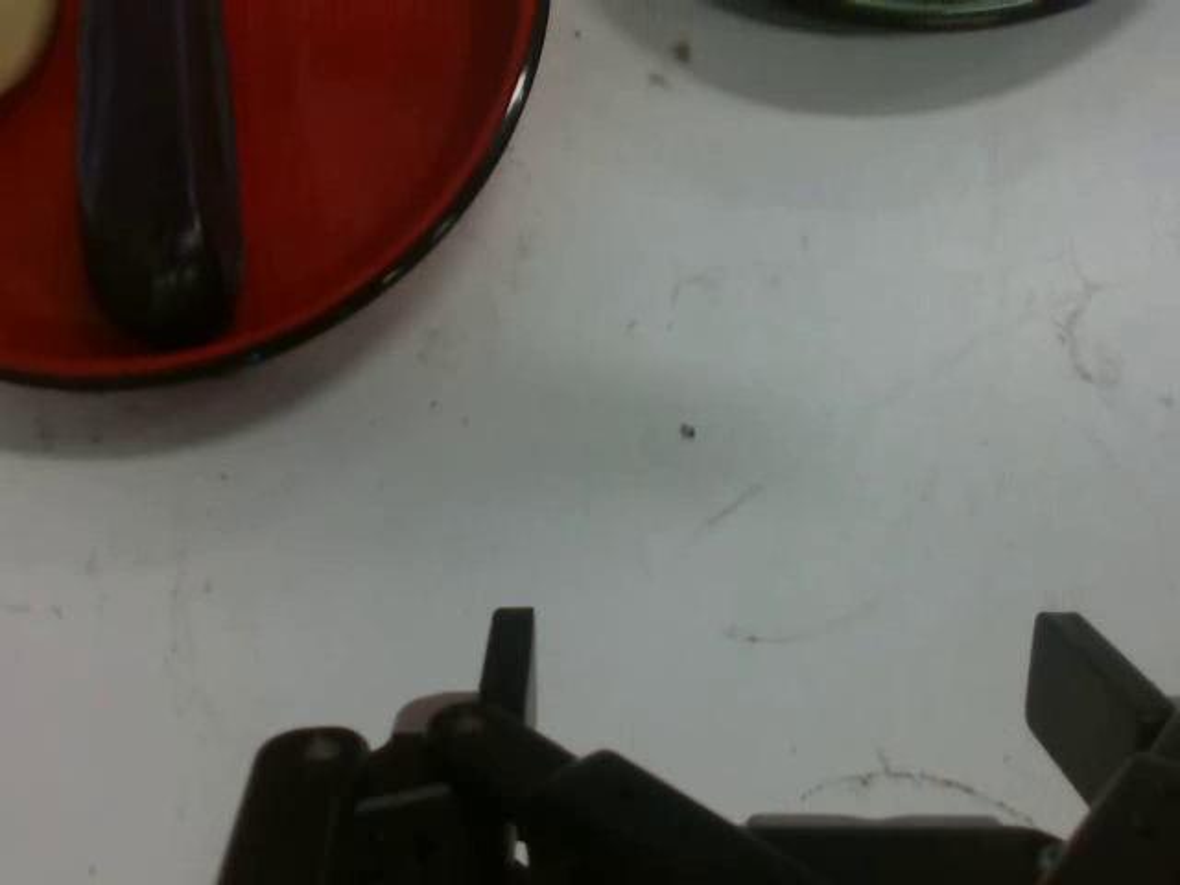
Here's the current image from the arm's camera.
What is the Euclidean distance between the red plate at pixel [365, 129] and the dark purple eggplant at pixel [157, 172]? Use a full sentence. As the crow flies, the red plate at pixel [365, 129] to the dark purple eggplant at pixel [157, 172] is 66 mm.
